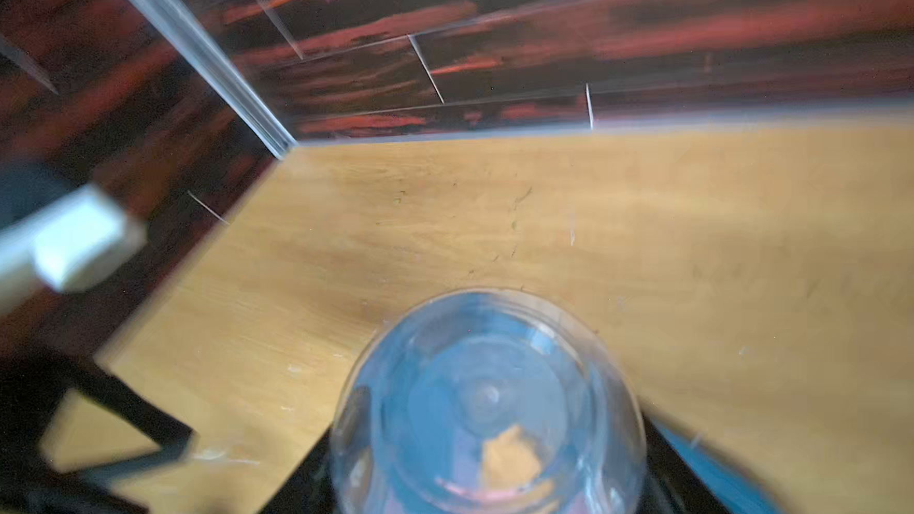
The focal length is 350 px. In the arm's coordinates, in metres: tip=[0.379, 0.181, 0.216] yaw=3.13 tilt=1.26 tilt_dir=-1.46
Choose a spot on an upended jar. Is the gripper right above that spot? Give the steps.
Upended jar: at (450, 438)
Where the gripper would land: (592, 503)
Error right in the picture ≈ 0.000 m
Error up in the picture ≈ -0.011 m, ignoring height (the point only appears above the landing spot because of the viewpoint)
Picture right, in the arm's axes = (cos(yaw), sin(yaw)) = (cos(3.13), sin(3.13)) = (-1.000, 0.012)
Picture up, in the arm's axes = (-sin(yaw), cos(yaw)) = (-0.012, -1.000)
Move = error right × picture right + error up × picture up = 0.000 × (-1.000, 0.012) + (-0.011) × (-0.012, -1.000) = (0.000, 0.011) m
Goal = tip + move = (0.379, 0.181) + (0.000, 0.011) = (0.379, 0.192) m
Length of the move = √(0.000² + 0.011²) = 0.011 m
Lined up (within 0.02 m)? 0.011 < 0.02, so yes
